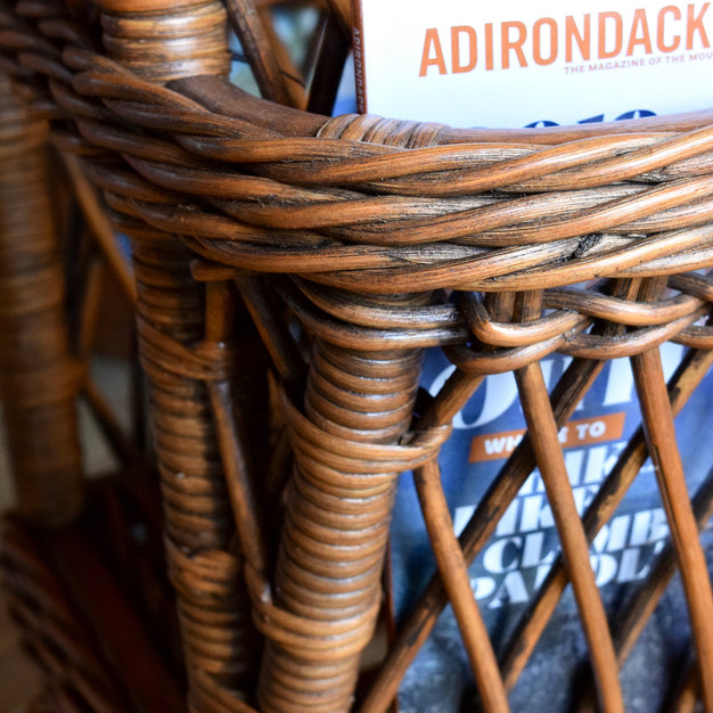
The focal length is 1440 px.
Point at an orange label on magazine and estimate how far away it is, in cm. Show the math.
Location: (566, 436)
Edge pixels: (470, 450), (624, 421)
Size in the image = sqrt((624 - 470)^2 + (450 - 421)^2) = 157 px
Real size: about 5.6 cm
Depth = focal length * real size / size in the image = 1440 * 5.6 / 157 = 51.4 cm
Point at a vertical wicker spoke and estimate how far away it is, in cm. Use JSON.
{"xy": [683, 546], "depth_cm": 51.0}
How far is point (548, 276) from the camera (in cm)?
42.5
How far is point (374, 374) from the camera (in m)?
0.457
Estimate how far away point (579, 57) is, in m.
0.468
